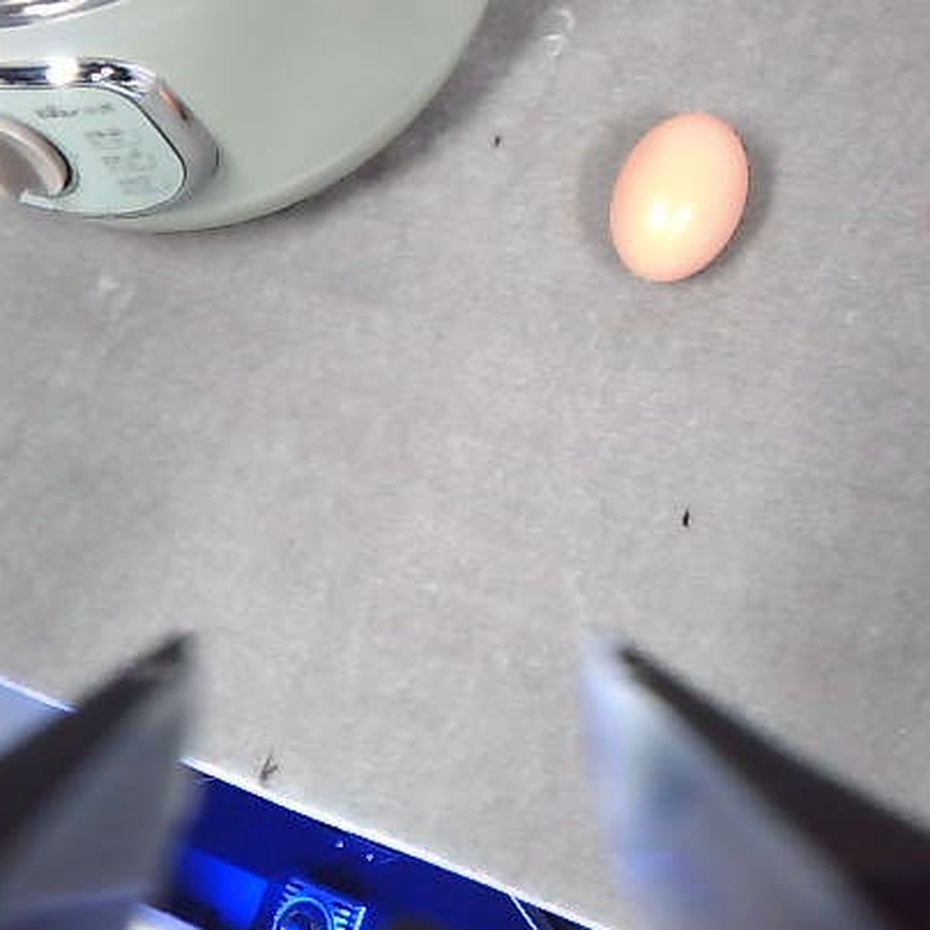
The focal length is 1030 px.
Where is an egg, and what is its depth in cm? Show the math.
Location: (682, 185)
Edge pixels: (679, 116), (679, 279)
Size in the image = 279 - 116 = 163 px
Real size: about 5.6 cm
Distance = focal length * real size / size in the image = 1030 * 5.6 / 163 = 35.4 cm
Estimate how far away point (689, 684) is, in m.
0.33
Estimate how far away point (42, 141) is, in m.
0.33
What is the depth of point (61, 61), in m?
0.30
